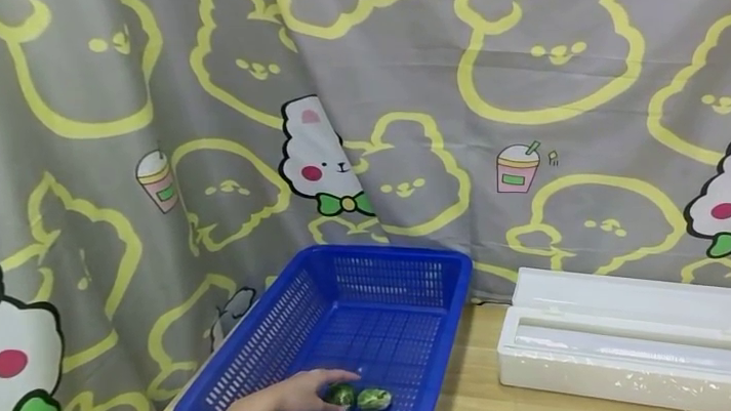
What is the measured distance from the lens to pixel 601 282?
0.579 meters

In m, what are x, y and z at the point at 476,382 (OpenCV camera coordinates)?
(0.140, 0.255, 0.584)

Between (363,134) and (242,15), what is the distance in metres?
0.192

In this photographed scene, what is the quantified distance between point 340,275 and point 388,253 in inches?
3.81

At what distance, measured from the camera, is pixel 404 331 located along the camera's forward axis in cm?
69.2

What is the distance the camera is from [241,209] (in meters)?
0.791

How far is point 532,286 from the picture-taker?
1.980 feet

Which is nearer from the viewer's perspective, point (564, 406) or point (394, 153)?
point (564, 406)

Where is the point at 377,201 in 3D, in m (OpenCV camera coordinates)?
(0.017, -0.005, 0.676)

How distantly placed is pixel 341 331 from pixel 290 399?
23.3cm

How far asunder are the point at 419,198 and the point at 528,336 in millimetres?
253

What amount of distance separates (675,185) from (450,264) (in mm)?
327

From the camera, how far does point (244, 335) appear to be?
615 millimetres

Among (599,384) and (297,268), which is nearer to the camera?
(599,384)

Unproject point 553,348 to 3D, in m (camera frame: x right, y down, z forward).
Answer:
(0.220, 0.188, 0.521)

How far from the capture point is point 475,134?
607mm

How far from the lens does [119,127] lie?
593 mm

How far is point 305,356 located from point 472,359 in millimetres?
235

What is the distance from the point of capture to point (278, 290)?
676 millimetres

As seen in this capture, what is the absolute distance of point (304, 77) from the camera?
2.064ft
